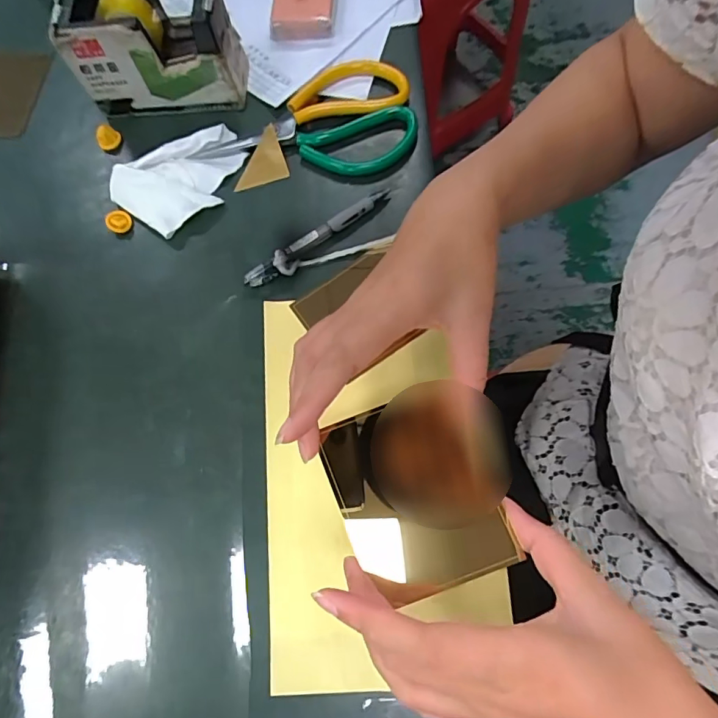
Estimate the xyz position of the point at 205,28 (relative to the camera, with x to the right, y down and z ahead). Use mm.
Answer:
(-117, -244, 356)

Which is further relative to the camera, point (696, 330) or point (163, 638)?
point (163, 638)

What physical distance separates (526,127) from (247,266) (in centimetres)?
20.9

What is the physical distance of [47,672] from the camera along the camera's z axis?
0.270 meters

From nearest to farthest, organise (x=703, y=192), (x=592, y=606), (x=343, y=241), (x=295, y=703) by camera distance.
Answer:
(x=592, y=606), (x=703, y=192), (x=295, y=703), (x=343, y=241)

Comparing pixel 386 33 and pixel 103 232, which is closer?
pixel 103 232

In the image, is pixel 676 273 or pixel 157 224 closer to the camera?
pixel 676 273

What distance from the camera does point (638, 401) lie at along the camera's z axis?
0.919 ft

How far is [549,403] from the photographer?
0.447m

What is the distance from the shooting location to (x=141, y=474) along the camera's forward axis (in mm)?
311

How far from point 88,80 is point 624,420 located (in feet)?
1.605

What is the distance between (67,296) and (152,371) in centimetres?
10.0

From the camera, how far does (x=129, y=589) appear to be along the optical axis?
29.1 centimetres

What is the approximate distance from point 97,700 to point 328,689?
0.154m

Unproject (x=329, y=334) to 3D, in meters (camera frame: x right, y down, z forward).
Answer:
(-0.017, -0.011, 0.236)

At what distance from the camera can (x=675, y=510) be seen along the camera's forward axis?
29.3 cm

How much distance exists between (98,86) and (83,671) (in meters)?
0.458

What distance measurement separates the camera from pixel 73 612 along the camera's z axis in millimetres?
285

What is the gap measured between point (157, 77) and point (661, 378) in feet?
1.407

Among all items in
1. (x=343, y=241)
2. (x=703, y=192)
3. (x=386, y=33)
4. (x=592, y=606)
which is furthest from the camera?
(x=386, y=33)

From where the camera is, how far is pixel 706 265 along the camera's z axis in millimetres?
227

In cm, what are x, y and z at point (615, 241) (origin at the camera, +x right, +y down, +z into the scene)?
(59.2, -26.8, 118.5)

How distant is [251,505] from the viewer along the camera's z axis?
0.320 meters
